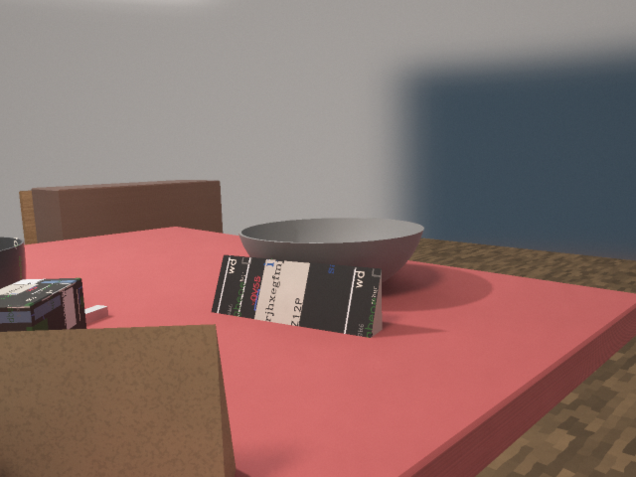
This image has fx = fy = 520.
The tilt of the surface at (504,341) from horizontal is 0 degrees.
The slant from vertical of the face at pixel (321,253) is 20 degrees.
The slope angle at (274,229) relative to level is 71 degrees.
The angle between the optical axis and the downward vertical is 81 degrees.
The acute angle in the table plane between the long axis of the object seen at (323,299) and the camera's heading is 60 degrees.
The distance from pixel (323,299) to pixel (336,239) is 8.3 in.
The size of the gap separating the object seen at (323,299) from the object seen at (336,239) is 0.7 in.
